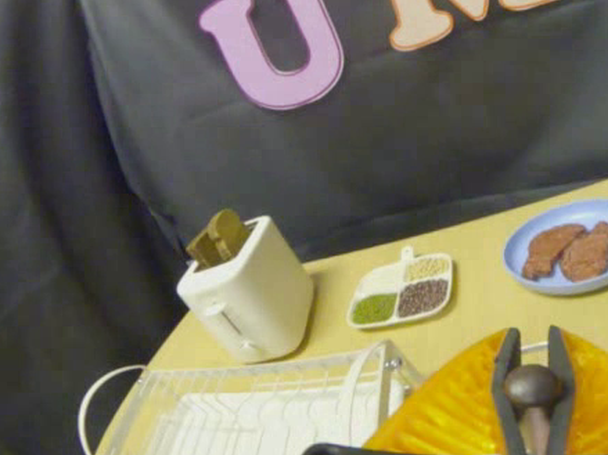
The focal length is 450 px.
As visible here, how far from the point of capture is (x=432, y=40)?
759mm

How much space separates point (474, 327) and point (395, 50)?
59.6 centimetres

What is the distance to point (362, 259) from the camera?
2.806 feet

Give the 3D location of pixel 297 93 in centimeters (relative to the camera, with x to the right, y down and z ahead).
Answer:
(-2.8, -31.1, 92.6)

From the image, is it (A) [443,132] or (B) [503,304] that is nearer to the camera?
(B) [503,304]

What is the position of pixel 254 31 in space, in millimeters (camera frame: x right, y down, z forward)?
(-143, -449, 891)

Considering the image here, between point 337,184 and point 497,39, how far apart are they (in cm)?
48.7

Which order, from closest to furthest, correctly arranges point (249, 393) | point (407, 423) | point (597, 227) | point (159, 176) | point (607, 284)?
1. point (407, 423)
2. point (607, 284)
3. point (597, 227)
4. point (249, 393)
5. point (159, 176)

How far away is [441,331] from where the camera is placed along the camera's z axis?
56.3cm

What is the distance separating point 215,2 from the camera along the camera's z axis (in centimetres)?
88.7

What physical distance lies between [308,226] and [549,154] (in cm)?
57.9

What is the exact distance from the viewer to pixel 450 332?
550mm

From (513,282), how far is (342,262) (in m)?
0.377

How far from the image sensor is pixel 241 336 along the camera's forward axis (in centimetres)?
66.6

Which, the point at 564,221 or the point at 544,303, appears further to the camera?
the point at 564,221

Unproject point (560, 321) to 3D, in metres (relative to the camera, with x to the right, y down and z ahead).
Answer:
(0.279, 0.135, 0.454)

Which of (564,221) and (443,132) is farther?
(443,132)

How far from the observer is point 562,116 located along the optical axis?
726mm

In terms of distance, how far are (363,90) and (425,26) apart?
0.190 metres

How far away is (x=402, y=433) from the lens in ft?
0.314

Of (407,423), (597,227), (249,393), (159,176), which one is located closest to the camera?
(407,423)

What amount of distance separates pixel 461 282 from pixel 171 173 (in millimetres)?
811

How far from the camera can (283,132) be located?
0.981 m
